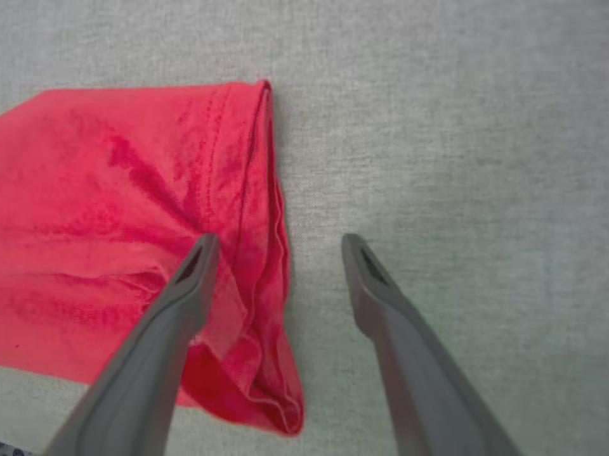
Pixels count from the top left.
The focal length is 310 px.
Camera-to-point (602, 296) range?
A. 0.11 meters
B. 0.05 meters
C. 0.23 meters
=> A.
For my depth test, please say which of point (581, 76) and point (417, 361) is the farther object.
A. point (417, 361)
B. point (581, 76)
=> B.
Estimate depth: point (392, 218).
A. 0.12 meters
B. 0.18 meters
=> A.
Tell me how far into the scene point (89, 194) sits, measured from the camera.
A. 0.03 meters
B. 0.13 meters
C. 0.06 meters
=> B.
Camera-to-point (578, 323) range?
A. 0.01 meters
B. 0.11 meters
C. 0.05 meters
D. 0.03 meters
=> B.
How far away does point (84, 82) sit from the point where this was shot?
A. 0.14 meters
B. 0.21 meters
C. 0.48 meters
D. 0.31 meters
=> A.
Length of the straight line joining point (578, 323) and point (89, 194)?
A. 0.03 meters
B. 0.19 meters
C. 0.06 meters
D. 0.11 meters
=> B.
